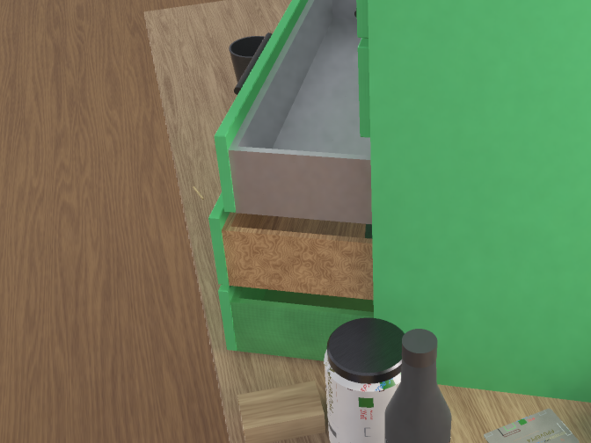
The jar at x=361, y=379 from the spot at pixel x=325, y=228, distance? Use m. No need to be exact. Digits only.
0.27
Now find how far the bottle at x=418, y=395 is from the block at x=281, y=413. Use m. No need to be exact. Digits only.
0.24
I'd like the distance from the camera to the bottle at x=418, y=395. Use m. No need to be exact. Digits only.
0.78
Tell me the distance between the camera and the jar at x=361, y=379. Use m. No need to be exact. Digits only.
0.87
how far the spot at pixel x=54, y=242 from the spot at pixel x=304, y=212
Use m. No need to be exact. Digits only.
1.97
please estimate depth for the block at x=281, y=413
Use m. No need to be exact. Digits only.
0.98
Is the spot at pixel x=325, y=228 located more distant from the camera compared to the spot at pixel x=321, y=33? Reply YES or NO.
NO
